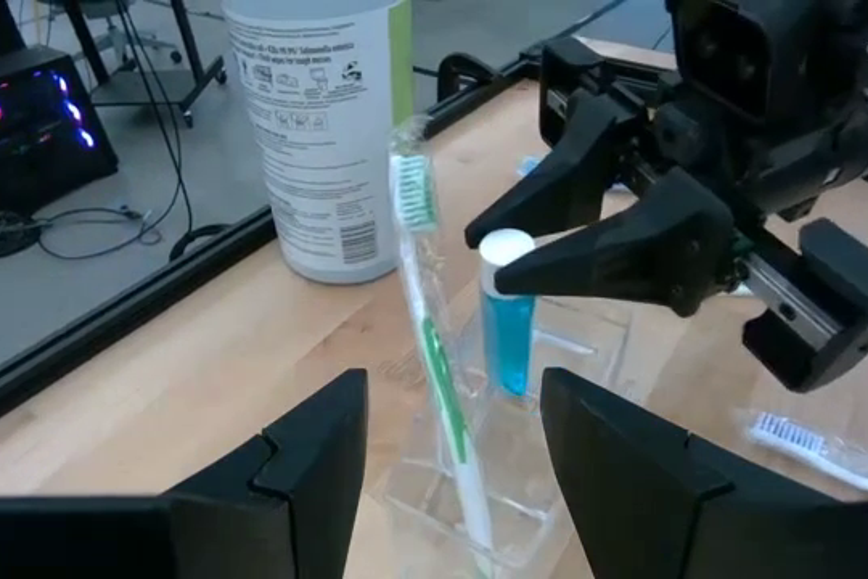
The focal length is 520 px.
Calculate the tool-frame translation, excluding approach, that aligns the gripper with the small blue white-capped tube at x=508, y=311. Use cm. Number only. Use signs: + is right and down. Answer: (3.1, 2.3)
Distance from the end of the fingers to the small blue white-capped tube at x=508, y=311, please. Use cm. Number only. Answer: 10.6
